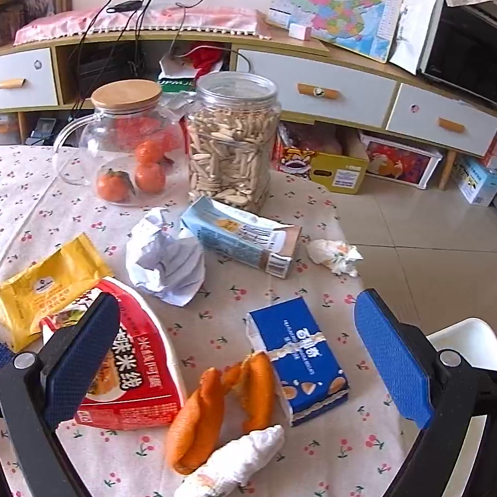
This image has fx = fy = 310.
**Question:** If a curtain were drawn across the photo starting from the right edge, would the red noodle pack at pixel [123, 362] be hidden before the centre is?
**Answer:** no

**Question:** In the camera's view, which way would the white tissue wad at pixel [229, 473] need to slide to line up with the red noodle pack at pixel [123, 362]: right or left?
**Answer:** left

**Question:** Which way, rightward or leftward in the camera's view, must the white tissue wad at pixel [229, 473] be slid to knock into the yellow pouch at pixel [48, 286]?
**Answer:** leftward

